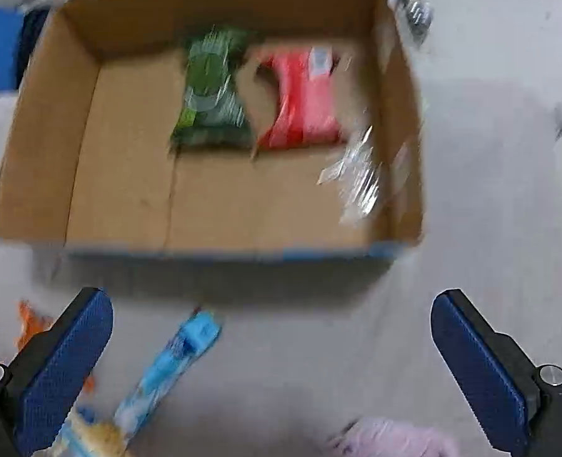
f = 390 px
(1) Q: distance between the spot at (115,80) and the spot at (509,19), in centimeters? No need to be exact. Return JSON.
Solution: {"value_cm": 137}
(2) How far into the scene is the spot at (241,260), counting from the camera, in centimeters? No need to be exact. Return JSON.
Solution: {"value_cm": 32}
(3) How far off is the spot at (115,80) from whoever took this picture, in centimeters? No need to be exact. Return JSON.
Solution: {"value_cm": 37}
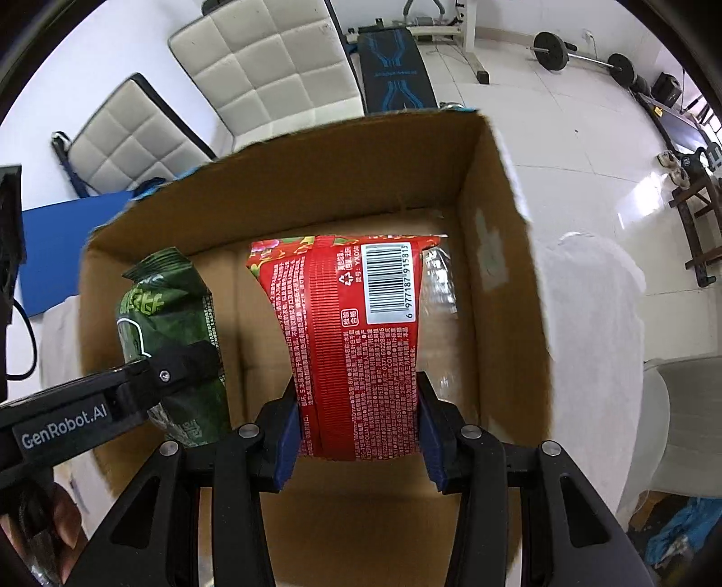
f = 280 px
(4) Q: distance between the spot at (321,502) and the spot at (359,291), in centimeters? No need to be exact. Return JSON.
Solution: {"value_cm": 19}
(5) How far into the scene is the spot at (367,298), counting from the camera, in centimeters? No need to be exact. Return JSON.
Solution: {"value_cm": 9}
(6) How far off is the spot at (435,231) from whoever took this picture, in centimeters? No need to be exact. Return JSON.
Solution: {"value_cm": 18}
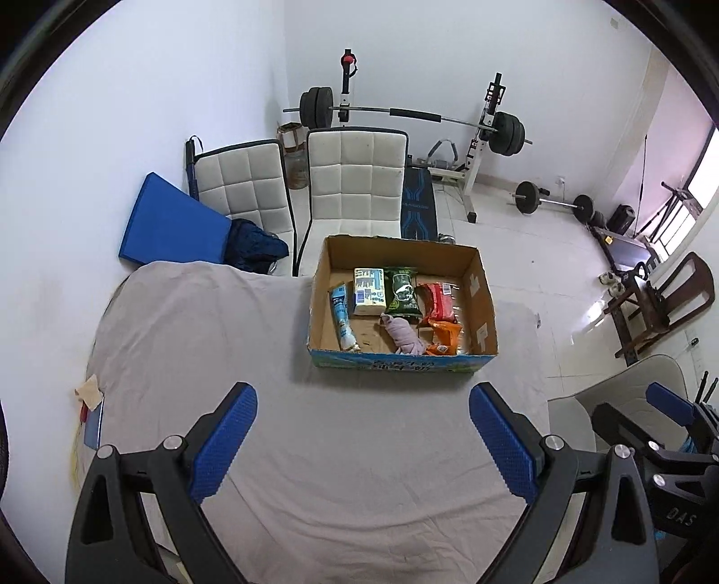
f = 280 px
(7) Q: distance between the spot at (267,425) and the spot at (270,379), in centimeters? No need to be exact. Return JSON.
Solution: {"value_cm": 9}
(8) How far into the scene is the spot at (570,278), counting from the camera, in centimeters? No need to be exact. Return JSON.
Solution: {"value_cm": 155}
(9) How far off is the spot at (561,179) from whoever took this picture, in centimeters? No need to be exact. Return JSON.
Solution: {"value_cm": 179}
